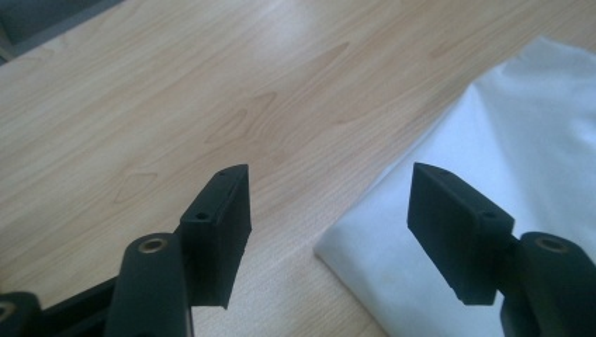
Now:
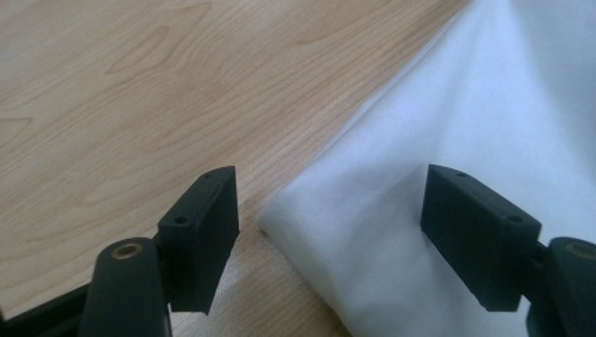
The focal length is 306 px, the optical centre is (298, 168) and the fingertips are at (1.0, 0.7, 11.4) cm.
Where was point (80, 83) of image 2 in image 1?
[188, 149]
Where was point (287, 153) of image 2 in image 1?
[332, 201]
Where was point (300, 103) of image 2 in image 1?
[340, 166]
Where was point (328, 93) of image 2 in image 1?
[360, 159]
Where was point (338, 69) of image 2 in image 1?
[366, 142]
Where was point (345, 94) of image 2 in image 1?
[372, 160]
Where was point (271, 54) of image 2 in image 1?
[319, 130]
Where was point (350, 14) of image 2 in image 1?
[375, 102]
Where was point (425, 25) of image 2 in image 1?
[429, 110]
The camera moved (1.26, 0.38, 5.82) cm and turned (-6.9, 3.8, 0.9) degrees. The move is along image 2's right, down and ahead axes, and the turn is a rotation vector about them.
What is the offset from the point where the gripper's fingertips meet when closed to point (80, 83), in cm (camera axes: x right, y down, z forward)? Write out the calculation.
In image 1: (188, 149)
Lens distortion: small
Without the rotation = (188, 149) rotated by (6.9, -3.8, -0.9) degrees = (162, 112)
Disparity in x = 162 - 80 = 82 px
Pixels from centre = 162 - 298 = -136 px
Depth = (focal length × move right - pixels from centre × move ahead) / disparity = (306 × 1.26 - (-136) × 5.82) / 82 = (385.56 - (-791.52)) / 82 = 1177.08 / 82 = 14.4 cm
Right of the camera ≈ -10.4 cm
Down from the camera ≈ -4.1 cm
From the fingertips = (right, down, depth) - fingertips = (-10.4, -4.1, 14.4) - (1.0, 0.7, 11.4) = (-11.4, -4.8, 3.0) cm
Between the fingers? no
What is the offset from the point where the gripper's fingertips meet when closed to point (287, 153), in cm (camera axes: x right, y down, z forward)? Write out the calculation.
In image 1: (332, 201)
Lens distortion: small
Without the rotation = (332, 201) rotated by (6.9, -3.8, -0.9) degrees = (312, 164)
Disparity in x = 312 - 287 = 25 px
Pixels from centre = 312 - 298 = 14 px
Depth = (focal length × move right - pixels from centre × move ahead) / disparity = (306 × 1.26 - 14 × 5.82) / 25 = (385.56 - 81.48) / 25 = 304.08 / 25 = 12.2 cm
Right of the camera = (x - centre x) × depth / focal length = (287 - 298) × 12.2 / 306 = -0.4 cm
Down from the camera = (y - centre y) × depth / focal length = (153 - 168) × 12.2 / 306 = -0.6 cm
From the fingertips = (right, down, depth) - fingertips = (-0.4, -0.6, 12.2) - (1.0, 0.7, 11.4) = (-1.4, -1.3, 0.8) cm
Between the fingers? maybe
